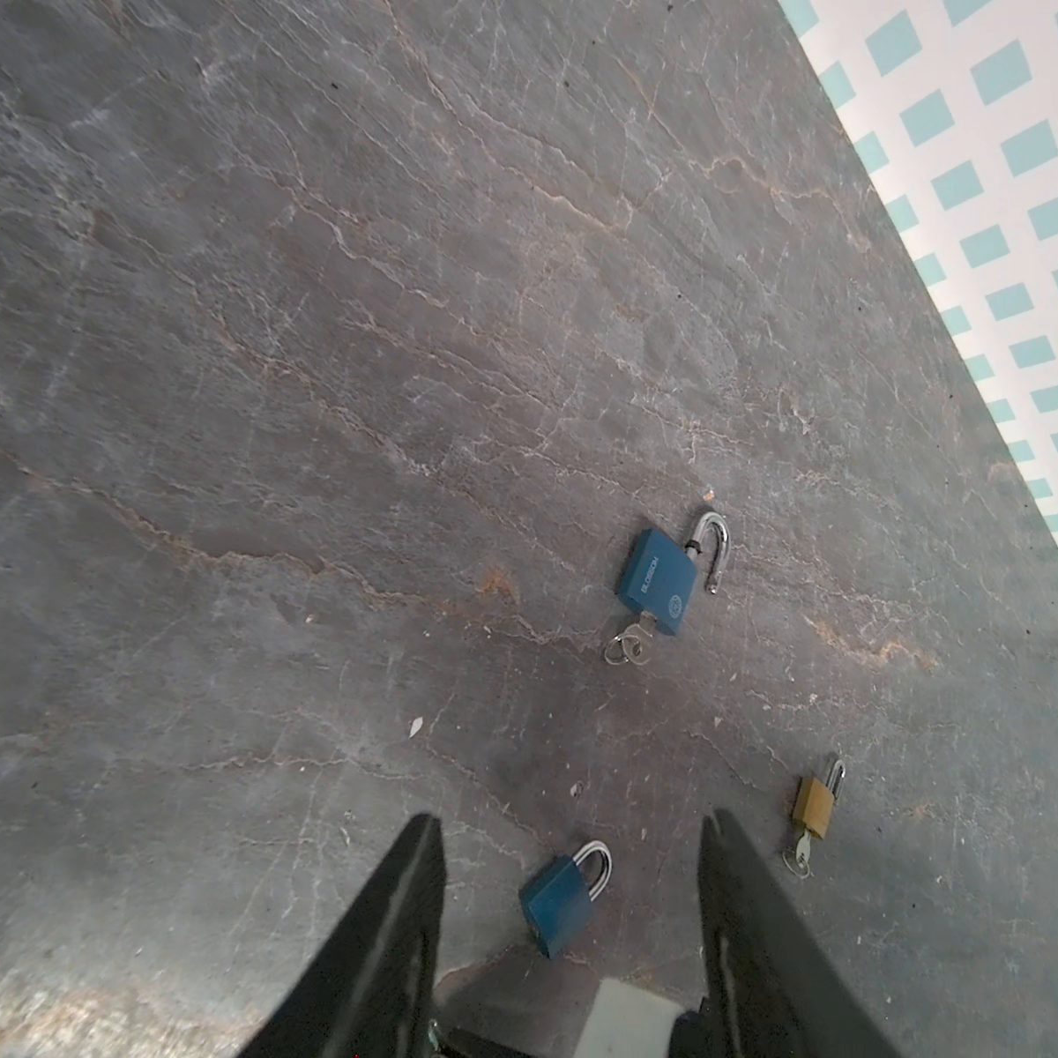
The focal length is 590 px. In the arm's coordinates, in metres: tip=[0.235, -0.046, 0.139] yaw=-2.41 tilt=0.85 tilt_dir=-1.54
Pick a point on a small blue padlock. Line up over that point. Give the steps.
Small blue padlock: pixel (559, 901)
Where the gripper would land: (325, 722)
Gap right in the picture ≈ 0.090 m
Gap up in the picture ≈ -0.072 m
Picture right, in the arm's axes = (cos(yaw), sin(yaw)) = (cos(-2.41), sin(-2.41)) = (-0.744, -0.668)
Picture up, in the arm's axes = (-sin(yaw), cos(yaw)) = (0.668, -0.744)
Move = gap right · picture right + gap up · picture up = 0.090 · (-0.744, -0.668) + (-0.072) · (0.668, -0.744) = (-0.115, -0.007) m
New position = tip + move = (0.235, -0.046) + (-0.115, -0.007) = (0.120, -0.053) m
Distance to move = √((-0.115)² + (-0.007)²) = 0.115 m
Lined up already (within 0.02 m)? 0.115 ≥ 0.02, so no
